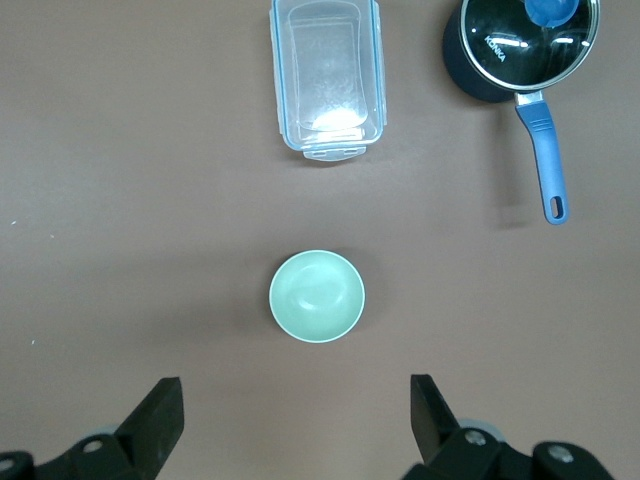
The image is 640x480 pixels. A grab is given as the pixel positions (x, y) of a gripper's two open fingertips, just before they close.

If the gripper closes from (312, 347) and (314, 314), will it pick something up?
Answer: Yes

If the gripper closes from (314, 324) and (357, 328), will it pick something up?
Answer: No

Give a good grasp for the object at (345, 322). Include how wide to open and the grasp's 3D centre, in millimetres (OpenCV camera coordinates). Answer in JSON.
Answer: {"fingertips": [[265, 293], [290, 292]], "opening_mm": 39, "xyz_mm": [-67, 77, 581]}

